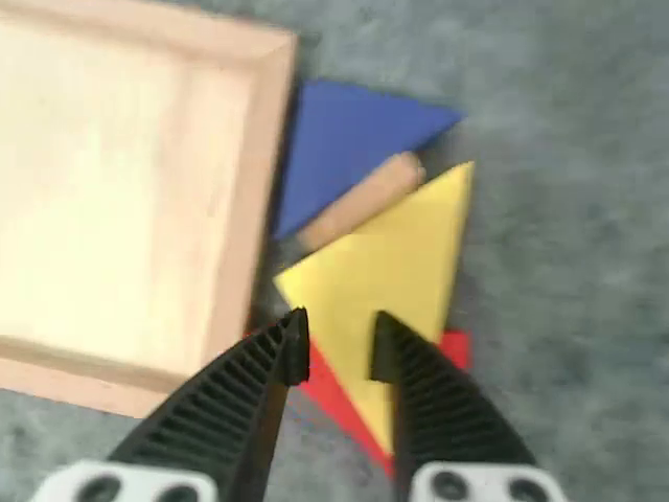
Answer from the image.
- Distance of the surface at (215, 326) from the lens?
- 15.7 centimeters.
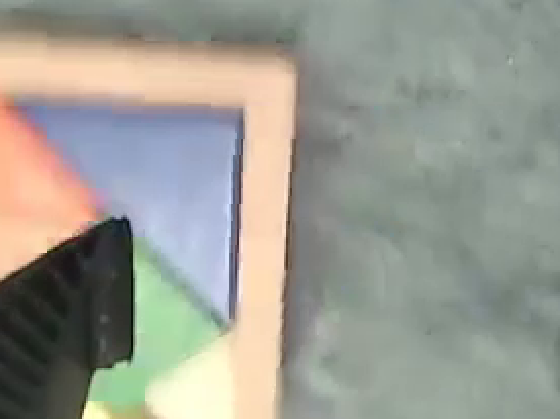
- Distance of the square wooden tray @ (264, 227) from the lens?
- 20.2 centimeters.
